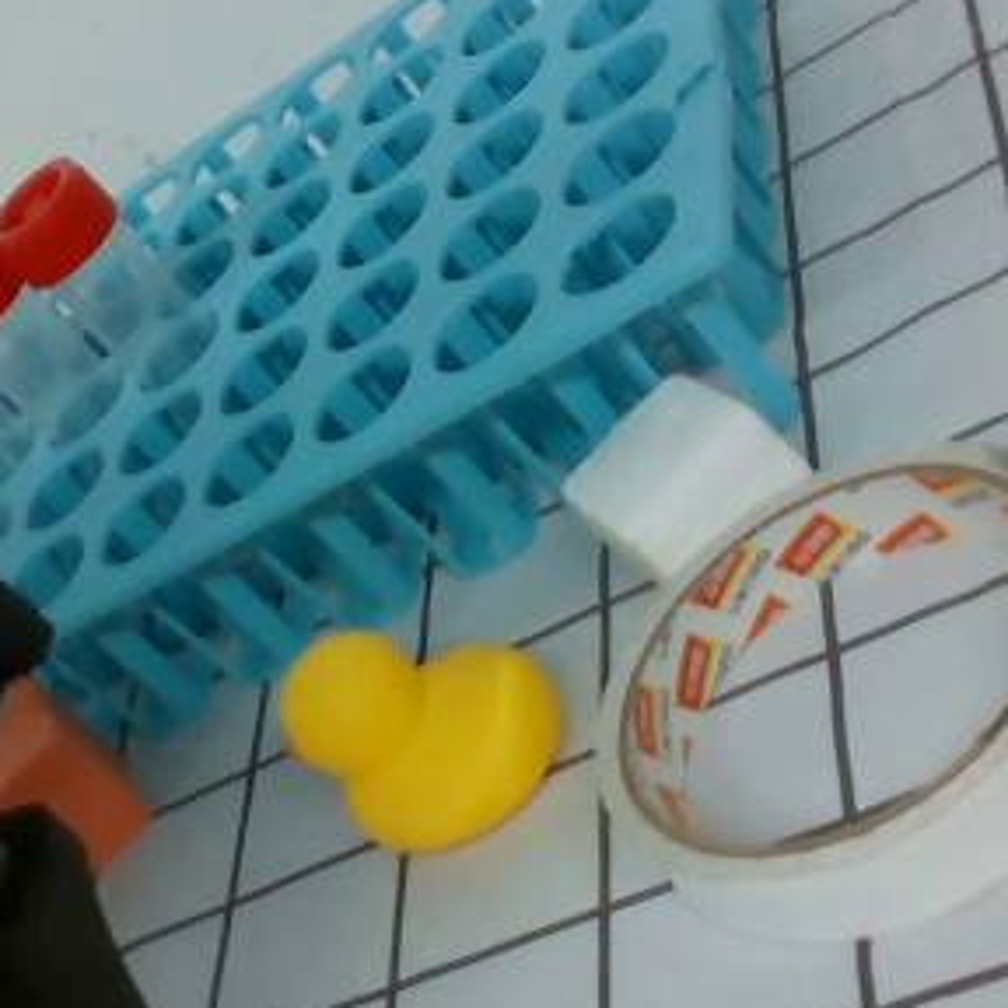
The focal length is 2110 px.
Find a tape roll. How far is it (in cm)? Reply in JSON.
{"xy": [866, 876], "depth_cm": 33.1}
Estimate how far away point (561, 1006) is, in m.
0.371
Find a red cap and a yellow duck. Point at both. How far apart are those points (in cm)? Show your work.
Red cap: at (57, 222), depth: about 51.5 cm
Yellow duck: at (439, 747), depth: about 40.6 cm
Offset in the image plane: about 14.6 cm
Depth offset = 51.5 - 40.6 = 10.9 cm
Straight-line distance = sqrt(offset in the image plane^2 + depth offset^2) = sqrt(14.6^2 + 10.9^2) = 18.2 cm
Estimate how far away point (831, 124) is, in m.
0.488
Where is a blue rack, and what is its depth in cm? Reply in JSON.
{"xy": [453, 246], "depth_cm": 46.5}
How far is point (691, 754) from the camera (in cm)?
38.7
